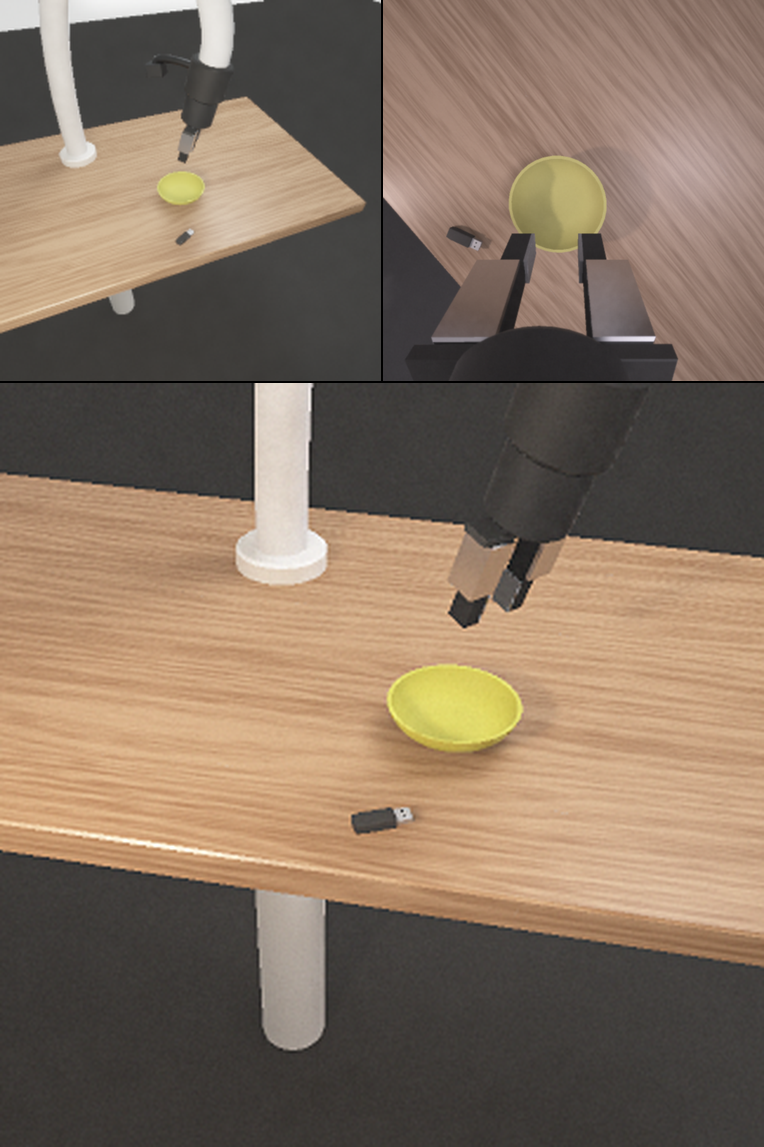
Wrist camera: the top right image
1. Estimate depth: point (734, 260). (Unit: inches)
approximately 10.2 in
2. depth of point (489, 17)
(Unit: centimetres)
approximately 23.8 cm
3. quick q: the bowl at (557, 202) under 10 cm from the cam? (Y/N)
N
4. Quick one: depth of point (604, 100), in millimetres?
approximately 243 mm
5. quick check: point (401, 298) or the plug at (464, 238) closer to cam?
the plug at (464, 238)
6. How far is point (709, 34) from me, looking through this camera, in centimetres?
approximately 22.8 cm
